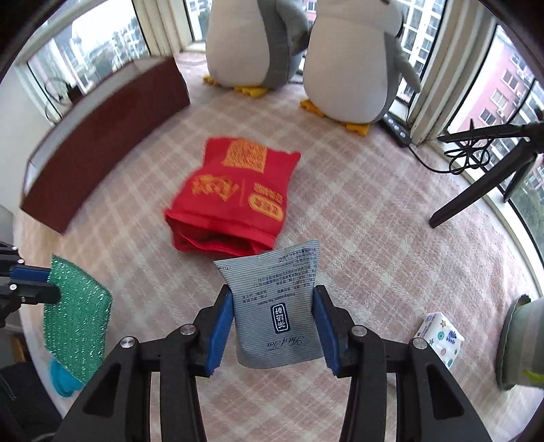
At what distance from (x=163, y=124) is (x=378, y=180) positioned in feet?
1.142

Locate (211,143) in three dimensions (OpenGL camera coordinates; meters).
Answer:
(-0.070, 0.106, -0.217)

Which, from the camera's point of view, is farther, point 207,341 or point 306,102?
point 306,102

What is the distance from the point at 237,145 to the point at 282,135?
90 mm

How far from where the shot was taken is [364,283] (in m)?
0.192

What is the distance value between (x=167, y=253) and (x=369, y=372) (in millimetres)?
217

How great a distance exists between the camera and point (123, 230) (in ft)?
0.725

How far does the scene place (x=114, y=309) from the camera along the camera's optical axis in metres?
0.185

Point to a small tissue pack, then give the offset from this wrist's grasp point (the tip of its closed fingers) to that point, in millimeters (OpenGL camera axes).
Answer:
[440, 337], offset (165, -63, -10)

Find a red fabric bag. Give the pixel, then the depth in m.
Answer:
[238,190], 0.186 m

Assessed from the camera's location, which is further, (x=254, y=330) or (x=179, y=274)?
(x=179, y=274)

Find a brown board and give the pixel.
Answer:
(102, 136)

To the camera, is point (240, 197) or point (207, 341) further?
point (240, 197)

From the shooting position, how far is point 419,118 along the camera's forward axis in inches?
8.57

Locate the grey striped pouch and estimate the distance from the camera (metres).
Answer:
(277, 306), 0.119 metres

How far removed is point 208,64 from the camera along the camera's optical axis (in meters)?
0.284

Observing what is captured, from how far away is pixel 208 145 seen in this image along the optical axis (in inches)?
8.61

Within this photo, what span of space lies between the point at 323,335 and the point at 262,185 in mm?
145

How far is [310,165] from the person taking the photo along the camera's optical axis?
243 millimetres

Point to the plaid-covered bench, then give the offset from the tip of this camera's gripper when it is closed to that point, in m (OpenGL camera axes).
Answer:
(357, 204), offset (0.095, 0.072, -0.094)

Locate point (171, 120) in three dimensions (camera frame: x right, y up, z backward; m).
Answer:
(-0.175, 0.199, -0.293)

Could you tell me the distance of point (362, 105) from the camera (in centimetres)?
22.0
